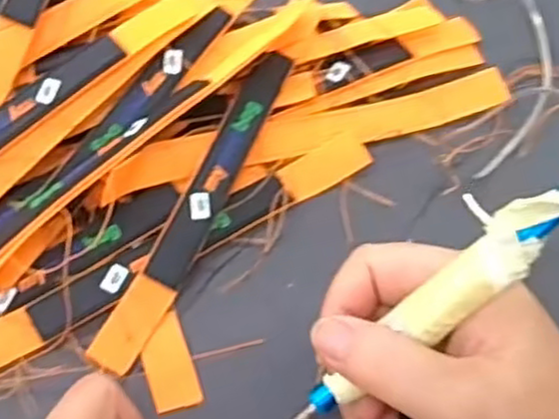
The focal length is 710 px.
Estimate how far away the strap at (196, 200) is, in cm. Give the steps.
Endpoints: (287, 56), (103, 371)
Physical size: about 17.6 cm
Size in the image = sqrt((287 - 103)^2 + (371 - 56)^2) = 365 px
Distance = focal length * physical size / size in the image = 710 * 17.6 / 365 = 34.2 cm
